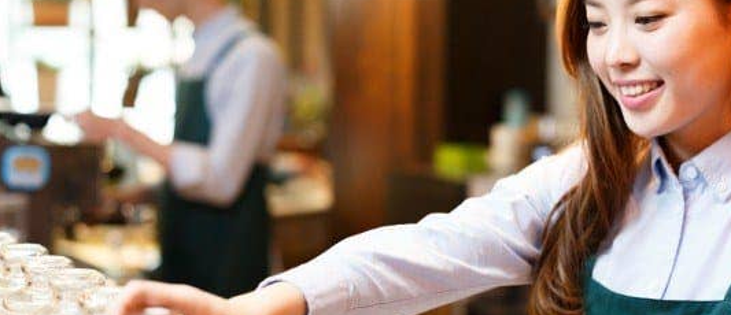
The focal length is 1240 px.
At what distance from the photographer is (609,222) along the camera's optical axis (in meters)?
1.78

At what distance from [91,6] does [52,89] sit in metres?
2.04

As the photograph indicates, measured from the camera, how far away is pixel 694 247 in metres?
1.65

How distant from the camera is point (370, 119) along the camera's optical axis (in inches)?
192

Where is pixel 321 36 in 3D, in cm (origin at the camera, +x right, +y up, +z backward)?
(-31, 85, -869)

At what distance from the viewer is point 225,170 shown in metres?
3.63

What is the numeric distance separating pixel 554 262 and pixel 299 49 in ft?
23.4

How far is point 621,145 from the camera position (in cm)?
179

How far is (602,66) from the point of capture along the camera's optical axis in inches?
63.8

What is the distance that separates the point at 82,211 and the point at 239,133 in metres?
0.66

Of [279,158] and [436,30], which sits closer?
[436,30]

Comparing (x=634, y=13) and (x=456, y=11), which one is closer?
(x=634, y=13)

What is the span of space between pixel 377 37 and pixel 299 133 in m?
3.10

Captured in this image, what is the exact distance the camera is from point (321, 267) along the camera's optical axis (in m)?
1.63

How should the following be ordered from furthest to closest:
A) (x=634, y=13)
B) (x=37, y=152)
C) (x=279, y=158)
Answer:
(x=279, y=158) → (x=37, y=152) → (x=634, y=13)

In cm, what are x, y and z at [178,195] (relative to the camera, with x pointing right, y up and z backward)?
(-57, -11, -378)

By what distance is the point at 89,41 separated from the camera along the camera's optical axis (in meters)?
9.26

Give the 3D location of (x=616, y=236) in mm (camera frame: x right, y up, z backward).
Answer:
(359, -113, -1772)

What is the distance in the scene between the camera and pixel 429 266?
1.74 metres

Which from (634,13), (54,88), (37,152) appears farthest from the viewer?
(54,88)

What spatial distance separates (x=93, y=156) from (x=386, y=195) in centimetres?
163

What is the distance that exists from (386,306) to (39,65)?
26.2 feet
